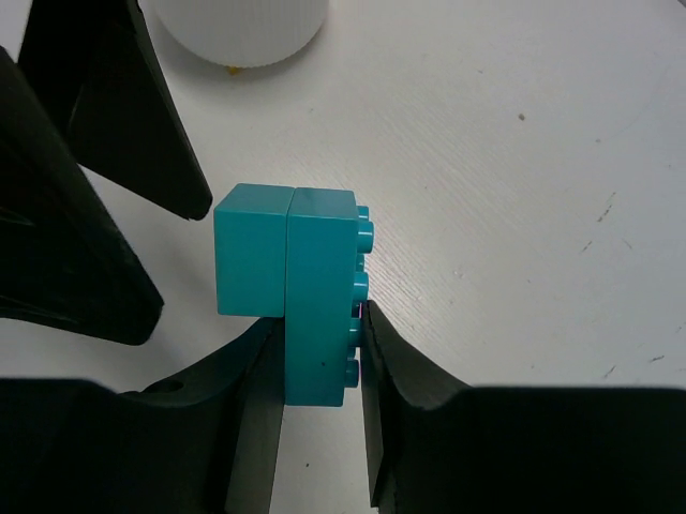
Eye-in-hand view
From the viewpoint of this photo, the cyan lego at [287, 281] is 12 cm away.
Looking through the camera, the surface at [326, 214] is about 11 cm away.
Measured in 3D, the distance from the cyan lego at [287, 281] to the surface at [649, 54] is 46 cm.
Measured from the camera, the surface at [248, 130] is 35 cm away.
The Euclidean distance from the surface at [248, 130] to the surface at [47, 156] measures 29 cm.
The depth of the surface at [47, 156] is 8 cm.
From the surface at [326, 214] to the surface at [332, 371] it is 5 cm.
